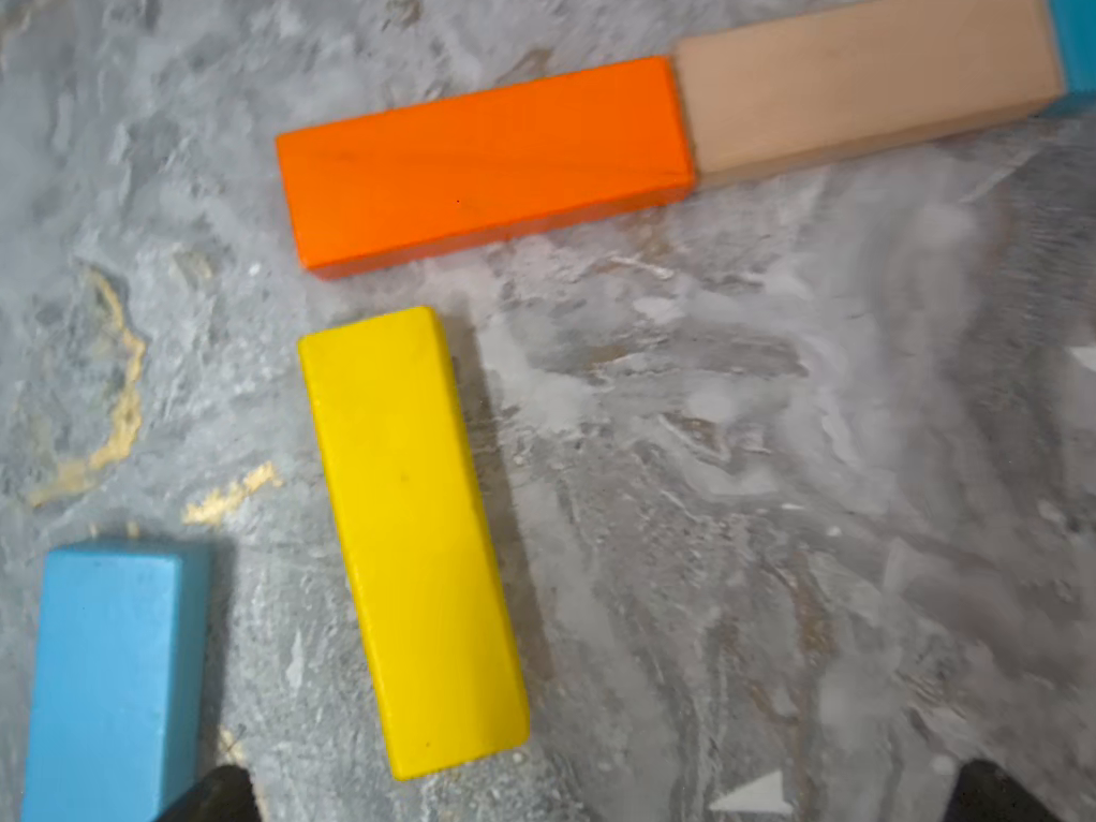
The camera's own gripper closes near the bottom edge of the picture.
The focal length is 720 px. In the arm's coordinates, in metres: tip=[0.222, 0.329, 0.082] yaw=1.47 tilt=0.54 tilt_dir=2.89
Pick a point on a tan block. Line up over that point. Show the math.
Tan block: pixel (870, 68)
Where the gripper would land: (586, 653)
Gap right in the image ≈ 0.064 m
Gap up in the image ≈ 0.125 m
Image right, in the arm's axes = (cos(yaw), sin(yaw)) = (cos(1.47), sin(1.47)) = (0.101, 0.995)
Image up, in the arm's axes = (-sin(yaw), cos(yaw)) = (-0.995, 0.101)
Move = gap right * image right + gap up * image up = 0.064 * (0.101, 0.995) + 0.125 * (-0.995, 0.101) = (-0.118, 0.076) m
New position = tip + move = (0.222, 0.329) + (-0.118, 0.076) = (0.104, 0.405) m
Distance to move = sqrt((-0.118)^2 + 0.076^2) = 0.140 m
Lined up before the move (within 0.02 m)? 0.140 >= 0.02, so no
